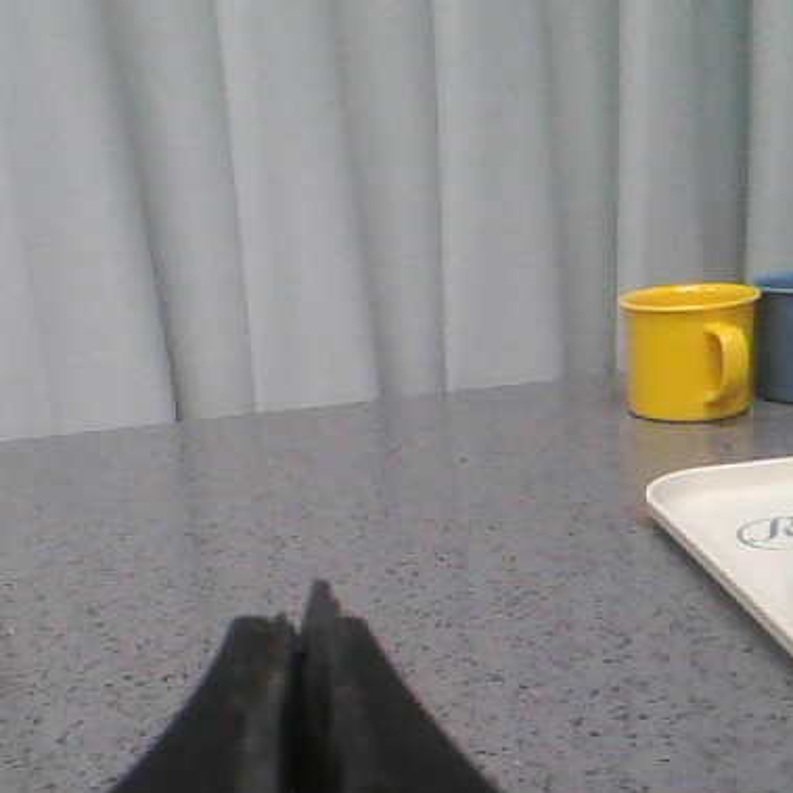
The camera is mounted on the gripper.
If you swept your gaze across the photo from one side edge to the other, which edge, right or left, should you start from to reach the yellow mug as early as possible? right
A hand reaching in from which edge of the photo is more likely to knock the yellow mug, left or right? right
